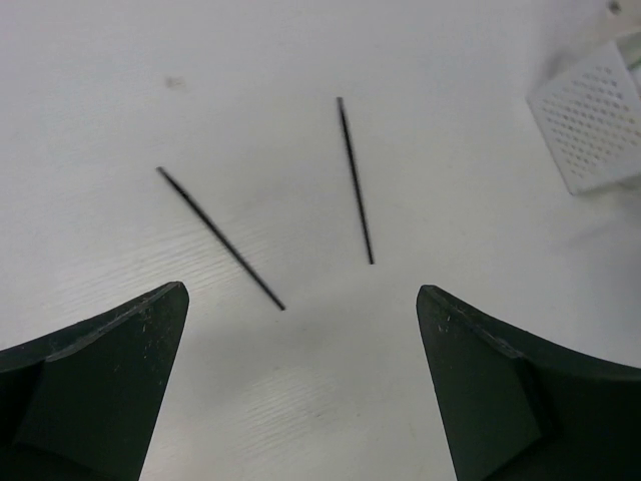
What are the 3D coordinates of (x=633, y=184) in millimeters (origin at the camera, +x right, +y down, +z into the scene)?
(344, -67, 419)

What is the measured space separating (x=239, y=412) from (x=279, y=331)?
0.236ft

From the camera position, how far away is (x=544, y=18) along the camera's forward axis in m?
0.441

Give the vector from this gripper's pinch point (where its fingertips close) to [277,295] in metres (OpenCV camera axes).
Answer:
(-0.027, 0.024, 0.187)

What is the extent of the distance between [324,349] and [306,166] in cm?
16.3

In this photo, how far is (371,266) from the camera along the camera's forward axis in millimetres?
357

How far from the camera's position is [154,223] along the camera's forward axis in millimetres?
323

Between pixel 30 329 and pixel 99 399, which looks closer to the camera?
pixel 99 399

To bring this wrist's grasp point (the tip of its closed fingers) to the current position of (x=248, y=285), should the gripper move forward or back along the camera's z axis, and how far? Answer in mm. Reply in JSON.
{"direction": "forward", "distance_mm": 183}

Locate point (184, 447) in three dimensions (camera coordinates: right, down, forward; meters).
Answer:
(-0.103, 0.157, 0.304)

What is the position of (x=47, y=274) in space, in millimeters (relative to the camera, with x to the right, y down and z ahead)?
(-209, 21, 301)

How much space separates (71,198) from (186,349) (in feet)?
0.500

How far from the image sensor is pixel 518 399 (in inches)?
2.99

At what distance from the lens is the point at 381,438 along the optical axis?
1.107 ft

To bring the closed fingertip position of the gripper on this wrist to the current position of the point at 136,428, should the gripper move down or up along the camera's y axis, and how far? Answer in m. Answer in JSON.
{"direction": "down", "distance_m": 0.035}

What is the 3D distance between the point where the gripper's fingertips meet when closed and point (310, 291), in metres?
0.194

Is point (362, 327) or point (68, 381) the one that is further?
point (362, 327)

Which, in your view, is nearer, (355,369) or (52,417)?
(52,417)

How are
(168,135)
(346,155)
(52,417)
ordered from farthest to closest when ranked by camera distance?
(346,155) > (168,135) > (52,417)

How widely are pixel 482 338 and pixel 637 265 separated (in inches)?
17.80

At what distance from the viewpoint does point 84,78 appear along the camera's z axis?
12.89 inches

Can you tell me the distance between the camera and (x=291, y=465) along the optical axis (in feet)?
1.047

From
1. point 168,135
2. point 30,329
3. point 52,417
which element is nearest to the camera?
point 52,417

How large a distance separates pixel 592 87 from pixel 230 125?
1.081ft

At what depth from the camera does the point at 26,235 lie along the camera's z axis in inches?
11.87

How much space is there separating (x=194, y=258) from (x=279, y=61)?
20.0cm

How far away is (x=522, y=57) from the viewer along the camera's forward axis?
1.402 feet
